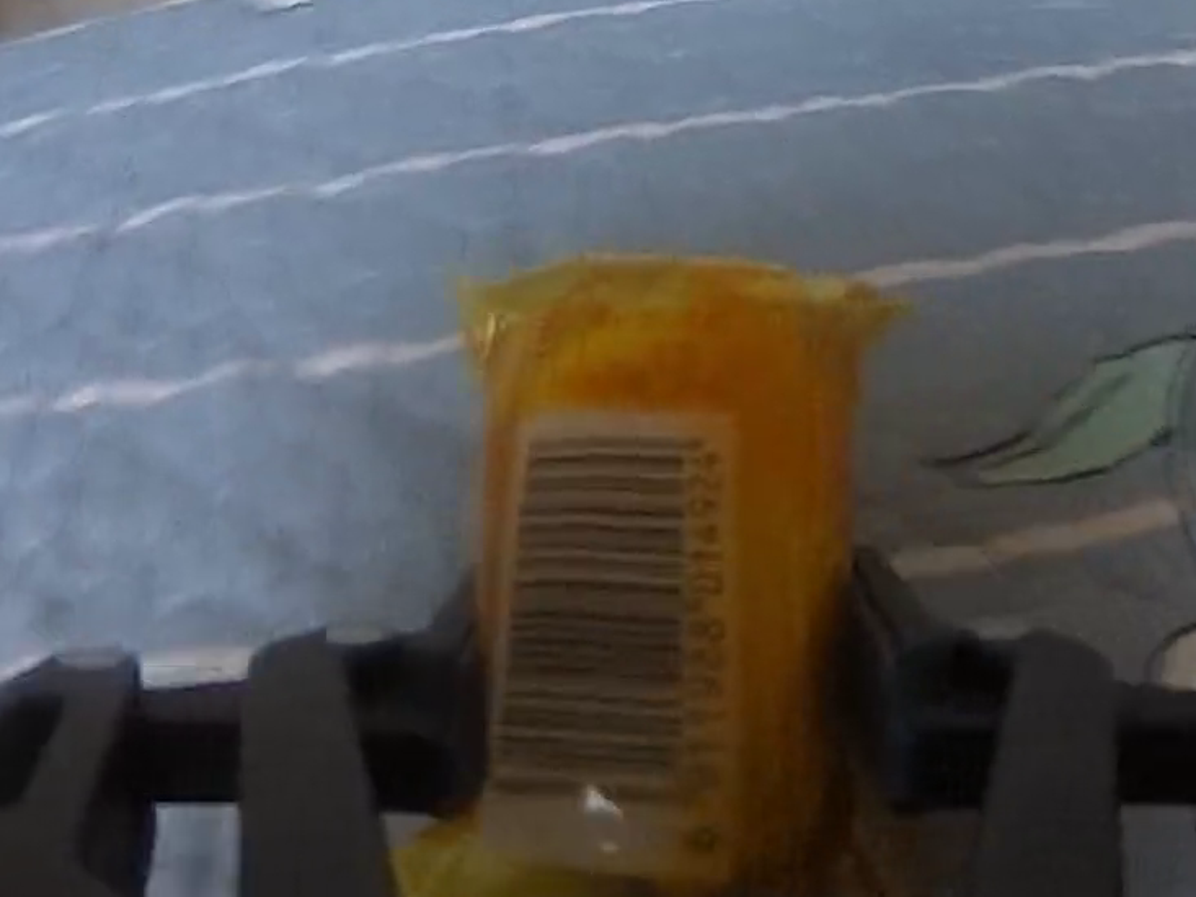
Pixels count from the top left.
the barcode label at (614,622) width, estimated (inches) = 0.8
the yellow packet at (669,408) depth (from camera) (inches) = 4.8
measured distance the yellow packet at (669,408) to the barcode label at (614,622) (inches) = 0.9
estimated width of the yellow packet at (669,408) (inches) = 1.4
